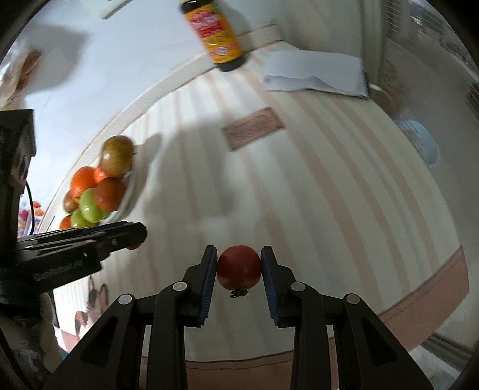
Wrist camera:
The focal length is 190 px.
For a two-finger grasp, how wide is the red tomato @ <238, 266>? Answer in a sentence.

To grasp the red tomato @ <238, 266>, the gripper must open about 3.0 cm.

